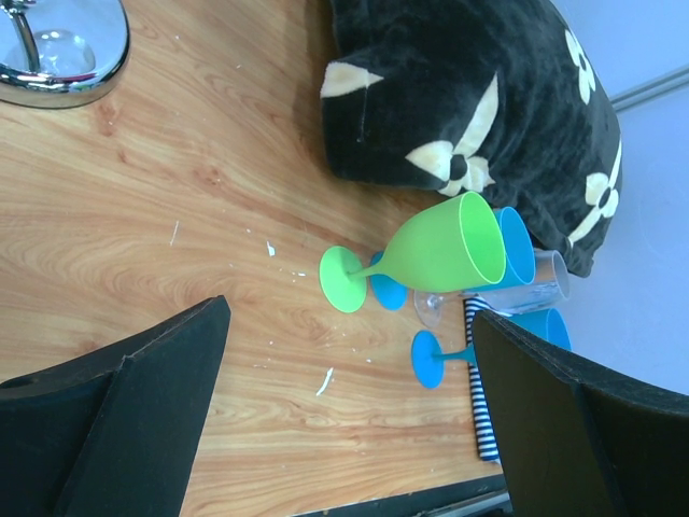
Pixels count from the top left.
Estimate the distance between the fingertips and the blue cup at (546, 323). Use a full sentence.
Distance from the claw tips to the blue cup at (546, 323) is estimated at 35.3 cm.

